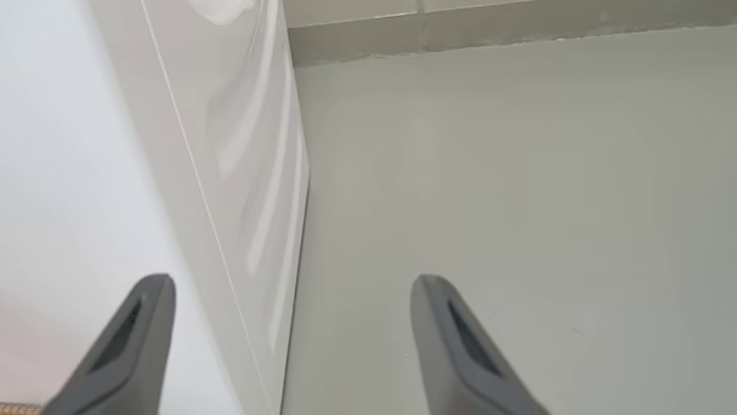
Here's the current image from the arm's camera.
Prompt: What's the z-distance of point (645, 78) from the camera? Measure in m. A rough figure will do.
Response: It's 0.93 meters away.

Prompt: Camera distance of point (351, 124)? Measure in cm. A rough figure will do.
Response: Somewhere near 91 centimeters.

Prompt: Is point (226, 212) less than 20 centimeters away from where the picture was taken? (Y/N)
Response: N

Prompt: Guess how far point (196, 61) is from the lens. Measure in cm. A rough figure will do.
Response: Maybe 34 centimeters.

